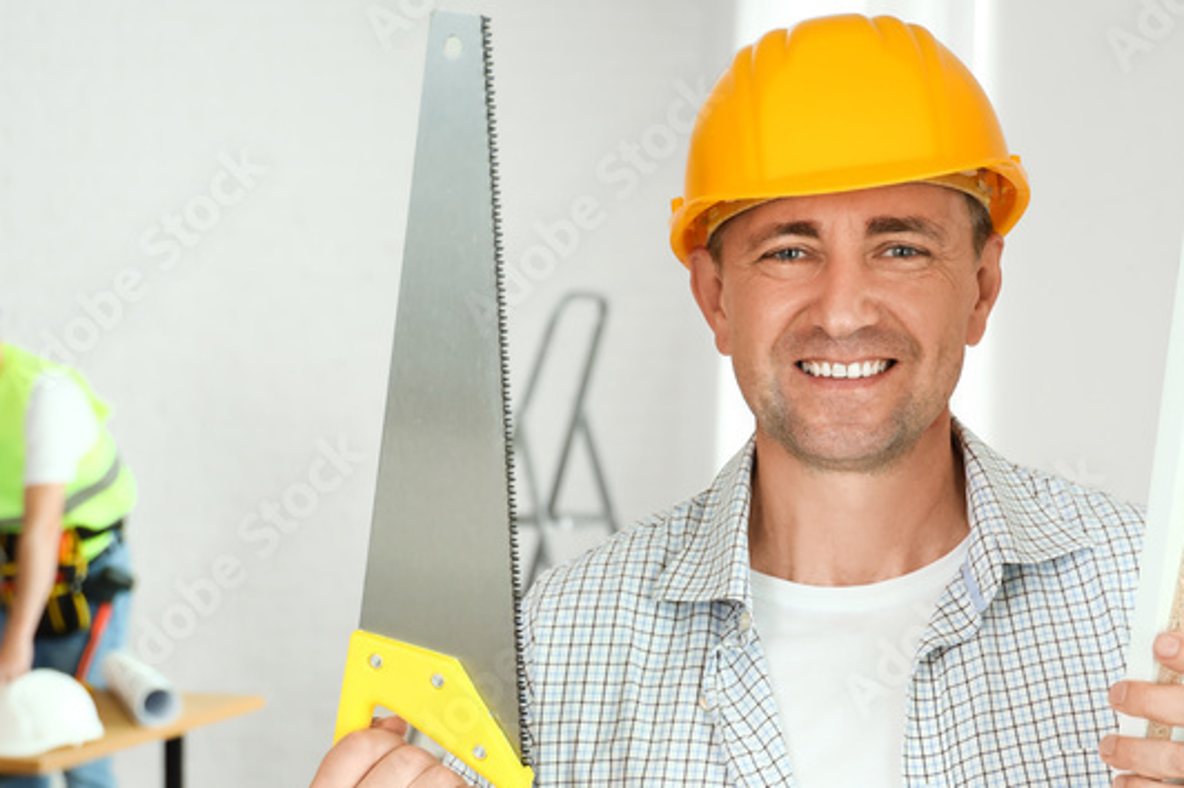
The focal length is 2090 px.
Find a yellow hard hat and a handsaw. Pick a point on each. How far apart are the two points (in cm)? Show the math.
Yellow hard hat: pixel (844, 125), depth ≈ 157.8 cm
Handsaw: pixel (450, 459), depth ≈ 144.7 cm
Gap in the image plane ≈ 38.5 cm
Depth gap = 157.8 − 144.7 = 13.1 cm
Total distance = √(gap in the image plane² + depth gap²) = √(38.5² + 13.1²) = 40.7 cm
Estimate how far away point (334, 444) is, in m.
6.245
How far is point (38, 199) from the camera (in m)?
5.950
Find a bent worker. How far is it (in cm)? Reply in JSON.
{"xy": [34, 586], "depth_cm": 415.7}
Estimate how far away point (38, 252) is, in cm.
597.1
